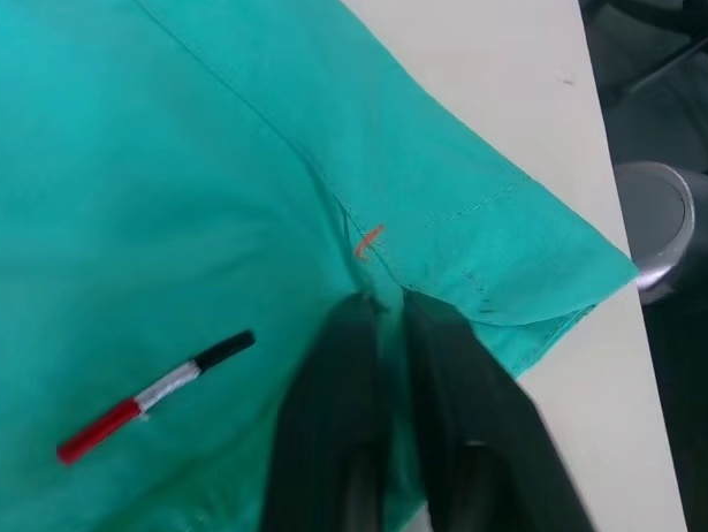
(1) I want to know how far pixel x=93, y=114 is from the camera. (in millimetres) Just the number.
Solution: 103
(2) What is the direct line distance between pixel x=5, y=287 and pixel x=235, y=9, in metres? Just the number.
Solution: 0.08
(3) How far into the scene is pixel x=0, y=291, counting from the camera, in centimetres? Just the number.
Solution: 9
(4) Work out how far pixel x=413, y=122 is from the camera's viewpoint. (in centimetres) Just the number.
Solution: 12
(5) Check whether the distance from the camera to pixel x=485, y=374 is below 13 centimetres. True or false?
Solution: True.
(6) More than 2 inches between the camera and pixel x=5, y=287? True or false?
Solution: True.
